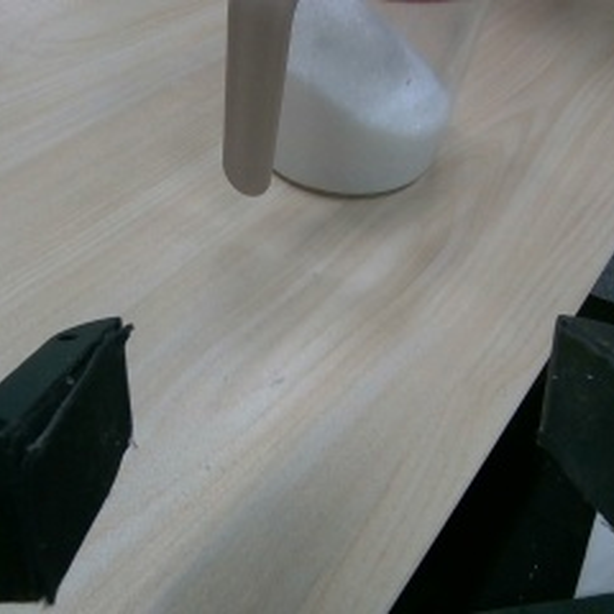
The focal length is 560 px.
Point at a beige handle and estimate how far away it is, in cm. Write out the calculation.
Pixel: (251, 57)
Edge pixels: (226, 90), (279, 98)
Size in the image = √((279 − 226)² + (98 − 90)²) = 54 px
Physical size ≈ 1.5 cm
Depth = focal length × physical size / size in the image = 560 × 1.5 / 54 = 15.6 cm
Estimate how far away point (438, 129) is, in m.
0.21
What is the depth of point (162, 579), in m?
0.13
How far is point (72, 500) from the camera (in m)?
0.08
